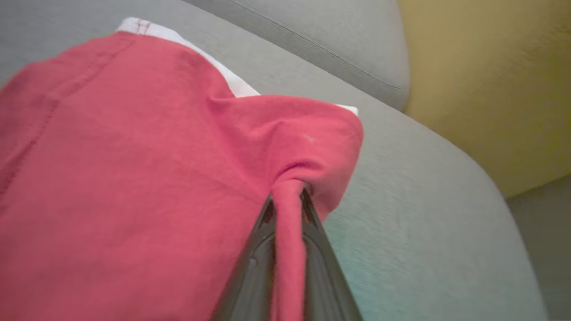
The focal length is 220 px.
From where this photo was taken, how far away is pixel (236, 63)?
Maybe 207 mm.
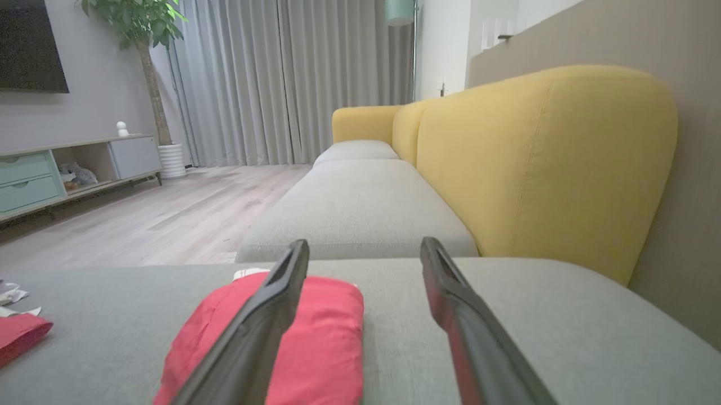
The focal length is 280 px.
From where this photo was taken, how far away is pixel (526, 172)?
Maybe 516 mm.
